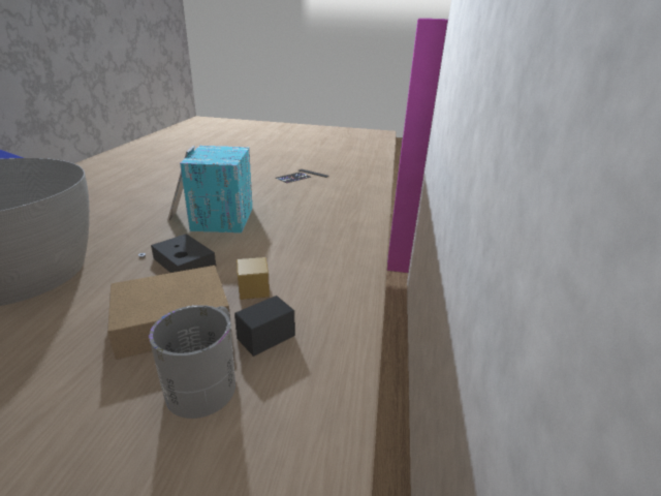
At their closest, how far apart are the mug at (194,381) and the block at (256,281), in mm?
101 mm.
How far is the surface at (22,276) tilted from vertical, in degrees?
17 deg.
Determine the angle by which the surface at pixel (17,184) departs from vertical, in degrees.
9 deg.
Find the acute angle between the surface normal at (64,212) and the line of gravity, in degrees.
84 deg.
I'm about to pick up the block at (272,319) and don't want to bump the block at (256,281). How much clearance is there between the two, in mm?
55 mm.
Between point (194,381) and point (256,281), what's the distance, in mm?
209 mm.
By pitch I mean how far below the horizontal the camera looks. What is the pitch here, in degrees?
28 deg.
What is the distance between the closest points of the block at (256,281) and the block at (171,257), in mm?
66 mm.
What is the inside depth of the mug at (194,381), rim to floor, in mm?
81 mm.
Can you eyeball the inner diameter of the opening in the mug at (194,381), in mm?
70 mm.
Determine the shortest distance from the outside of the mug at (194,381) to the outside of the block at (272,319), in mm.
13 mm.
